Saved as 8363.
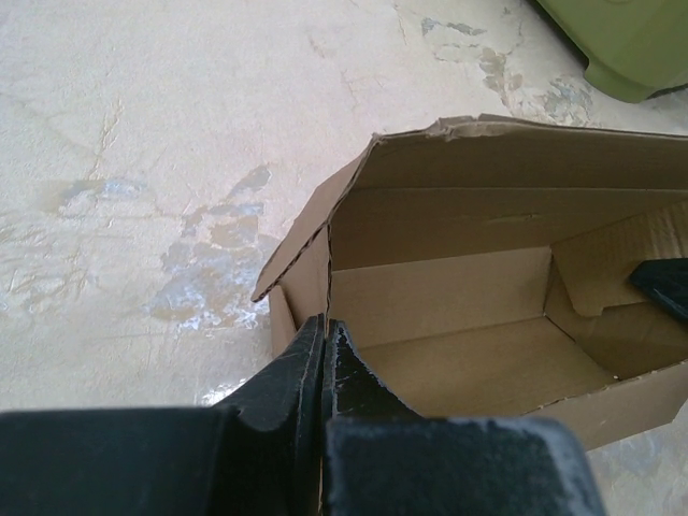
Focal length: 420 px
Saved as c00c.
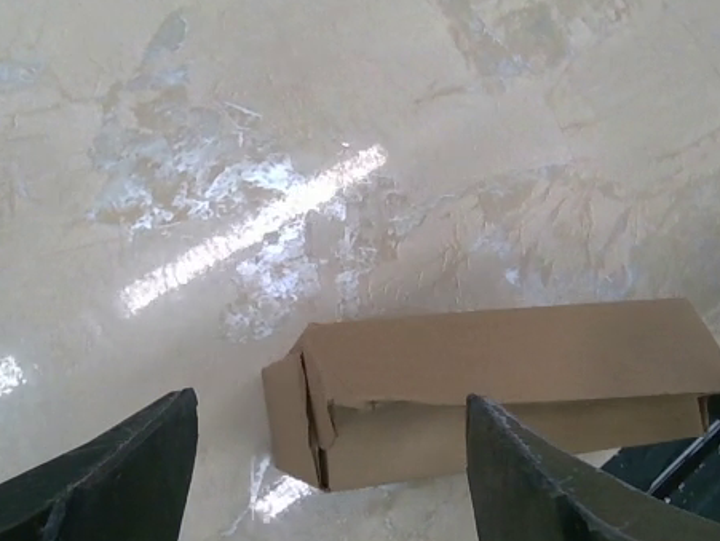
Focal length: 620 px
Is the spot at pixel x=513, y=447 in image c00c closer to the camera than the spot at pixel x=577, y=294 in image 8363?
yes
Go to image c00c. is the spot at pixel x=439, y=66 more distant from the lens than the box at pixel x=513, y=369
yes
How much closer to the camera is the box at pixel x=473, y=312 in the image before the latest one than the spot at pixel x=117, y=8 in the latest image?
7.7 centimeters
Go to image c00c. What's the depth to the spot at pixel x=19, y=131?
29.6 centimeters
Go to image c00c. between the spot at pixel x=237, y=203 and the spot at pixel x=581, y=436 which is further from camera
the spot at pixel x=237, y=203
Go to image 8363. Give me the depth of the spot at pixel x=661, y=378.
17.8 centimeters
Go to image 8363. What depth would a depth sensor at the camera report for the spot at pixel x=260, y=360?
21.9 centimeters
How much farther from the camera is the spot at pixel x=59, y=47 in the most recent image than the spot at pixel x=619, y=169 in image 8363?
16.1 centimeters
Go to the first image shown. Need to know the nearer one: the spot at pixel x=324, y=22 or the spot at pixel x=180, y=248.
the spot at pixel x=180, y=248
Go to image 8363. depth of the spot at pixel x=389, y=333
22.7 centimeters
